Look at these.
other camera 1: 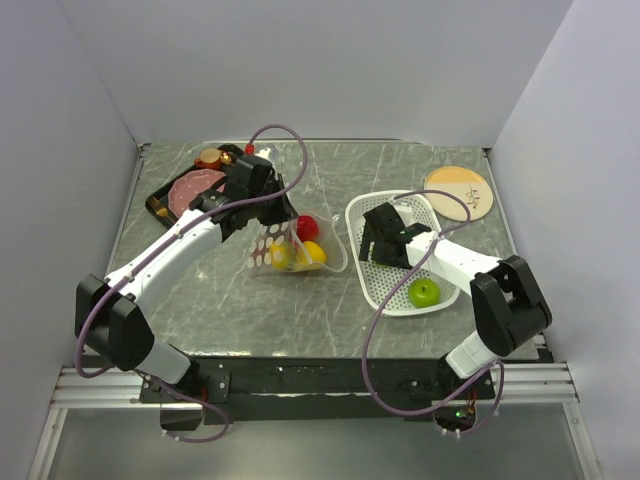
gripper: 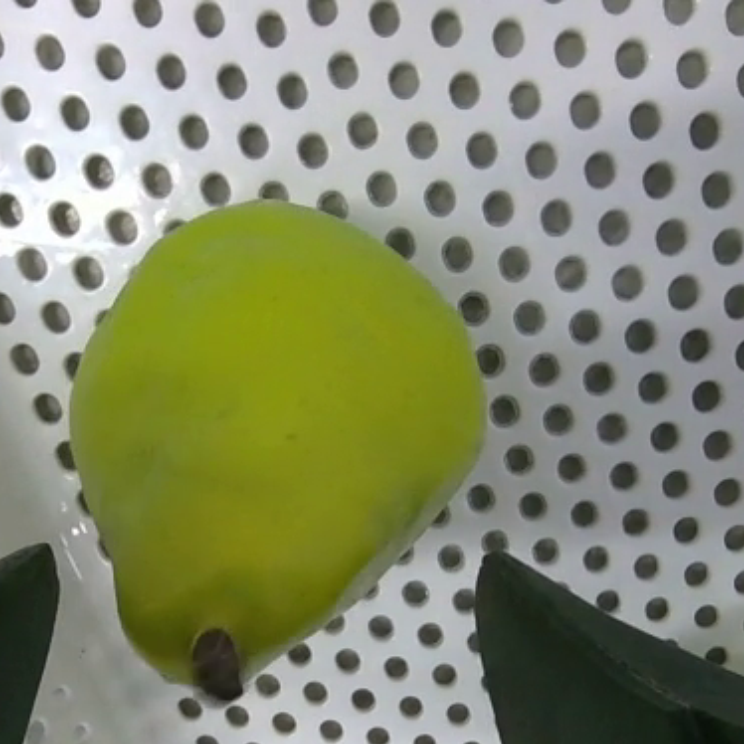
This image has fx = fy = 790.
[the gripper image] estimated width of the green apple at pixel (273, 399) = 0.070 meters
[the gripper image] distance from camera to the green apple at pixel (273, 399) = 0.112 meters
